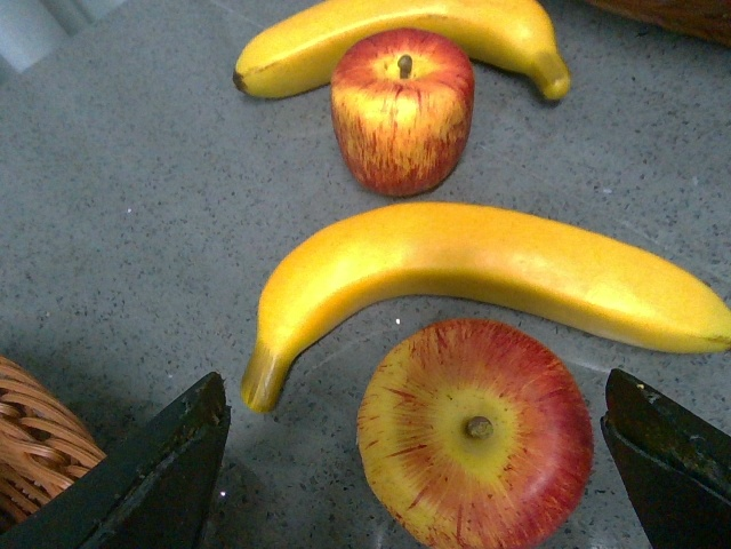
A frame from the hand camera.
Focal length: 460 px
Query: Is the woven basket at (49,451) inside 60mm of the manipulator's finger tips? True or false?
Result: false
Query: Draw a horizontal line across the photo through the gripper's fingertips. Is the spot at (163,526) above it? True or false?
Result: false
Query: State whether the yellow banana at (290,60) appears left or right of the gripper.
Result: left
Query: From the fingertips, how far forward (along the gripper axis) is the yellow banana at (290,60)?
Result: approx. 217mm
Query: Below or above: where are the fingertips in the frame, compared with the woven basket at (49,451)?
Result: above
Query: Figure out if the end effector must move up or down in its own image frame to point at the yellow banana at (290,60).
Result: up
